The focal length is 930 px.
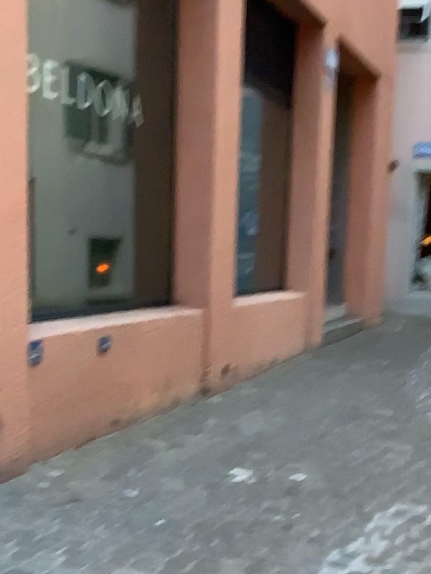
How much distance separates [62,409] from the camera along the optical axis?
15.3ft

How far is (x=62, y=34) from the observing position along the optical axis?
4516 millimetres

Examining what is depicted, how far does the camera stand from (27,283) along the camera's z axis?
168 inches

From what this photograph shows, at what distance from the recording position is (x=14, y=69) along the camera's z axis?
13.4 ft

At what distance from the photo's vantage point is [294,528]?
3.82m

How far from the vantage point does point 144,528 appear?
366 cm

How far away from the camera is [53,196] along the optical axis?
450cm

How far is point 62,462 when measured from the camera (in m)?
4.46
